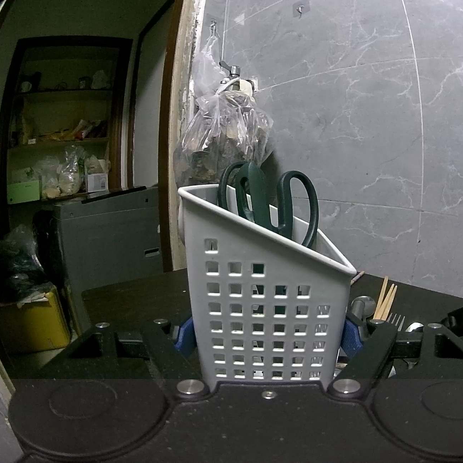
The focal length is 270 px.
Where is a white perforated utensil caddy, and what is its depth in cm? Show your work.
Position in the image: (269, 299)
Opposite edges: (189, 287), (349, 285)
Span in pixels = √((349 - 189)² + (287 - 285)²) = 160 px
Real span ≈ 6.8 cm
Depth = focal length × real span / span in pixels = 270 × 6.8 / 160 = 11.5 cm
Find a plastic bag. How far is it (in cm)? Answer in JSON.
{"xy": [229, 129], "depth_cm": 50.5}
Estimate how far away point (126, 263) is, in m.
1.016
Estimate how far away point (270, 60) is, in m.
0.594
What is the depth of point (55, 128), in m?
1.235
